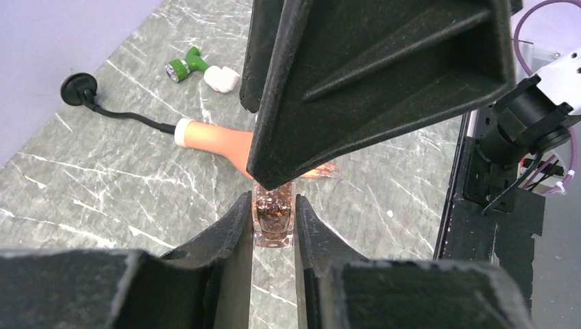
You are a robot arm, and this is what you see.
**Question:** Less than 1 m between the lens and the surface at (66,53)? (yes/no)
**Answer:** yes

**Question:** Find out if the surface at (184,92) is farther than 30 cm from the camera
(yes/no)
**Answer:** yes

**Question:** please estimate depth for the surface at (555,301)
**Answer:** The depth is 0.381 m.

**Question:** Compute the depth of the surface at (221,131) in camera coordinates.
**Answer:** About 0.480 m.

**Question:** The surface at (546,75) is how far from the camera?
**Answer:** Somewhere near 0.345 m.

